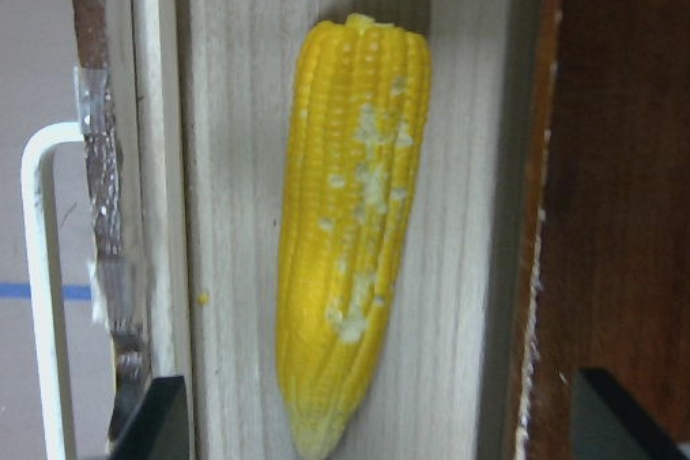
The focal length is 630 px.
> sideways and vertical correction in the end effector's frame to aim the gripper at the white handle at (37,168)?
Left: 11.8 cm and up: 4.6 cm
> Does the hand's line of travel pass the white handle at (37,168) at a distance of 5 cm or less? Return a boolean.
False
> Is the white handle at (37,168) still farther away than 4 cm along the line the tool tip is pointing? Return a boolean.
True
